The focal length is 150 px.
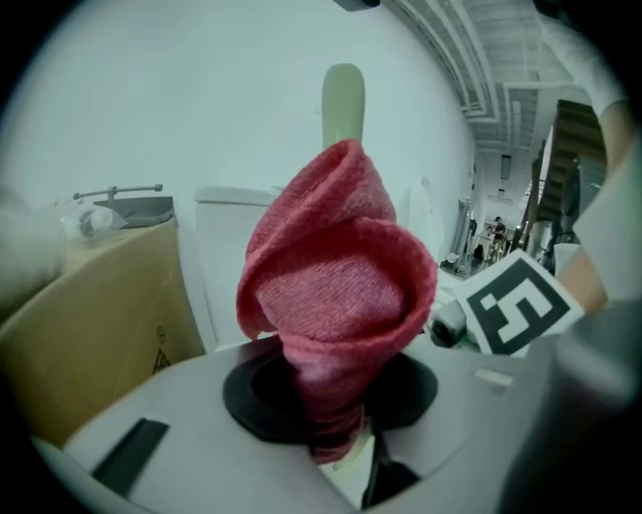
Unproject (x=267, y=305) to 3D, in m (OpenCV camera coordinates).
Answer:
(-0.027, 0.025, 0.073)

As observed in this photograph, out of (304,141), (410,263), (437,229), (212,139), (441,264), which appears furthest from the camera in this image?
(441,264)

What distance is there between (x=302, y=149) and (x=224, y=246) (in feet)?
1.456

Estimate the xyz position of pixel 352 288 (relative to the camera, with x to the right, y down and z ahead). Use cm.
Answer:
(1.4, 1.4, 6.4)

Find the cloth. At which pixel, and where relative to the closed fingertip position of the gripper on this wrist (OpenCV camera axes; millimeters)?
[336, 292], offset (-1, -37, -45)

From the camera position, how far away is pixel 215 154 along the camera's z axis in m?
0.336

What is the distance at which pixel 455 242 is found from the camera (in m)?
1.798

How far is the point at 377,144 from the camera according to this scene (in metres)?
0.599

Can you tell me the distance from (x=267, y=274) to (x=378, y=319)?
2.24 inches

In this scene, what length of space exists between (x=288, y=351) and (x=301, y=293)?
31mm

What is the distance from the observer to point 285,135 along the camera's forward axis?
0.423 metres

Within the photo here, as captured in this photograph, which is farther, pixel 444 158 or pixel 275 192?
pixel 444 158

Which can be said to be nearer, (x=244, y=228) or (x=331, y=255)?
(x=331, y=255)

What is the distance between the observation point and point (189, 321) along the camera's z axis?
0.335 metres

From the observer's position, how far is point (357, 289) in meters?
0.064

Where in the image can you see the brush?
[343, 101]

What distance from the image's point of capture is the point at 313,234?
0.223ft

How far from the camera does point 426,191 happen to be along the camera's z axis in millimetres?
840

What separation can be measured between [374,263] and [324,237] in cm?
2.6
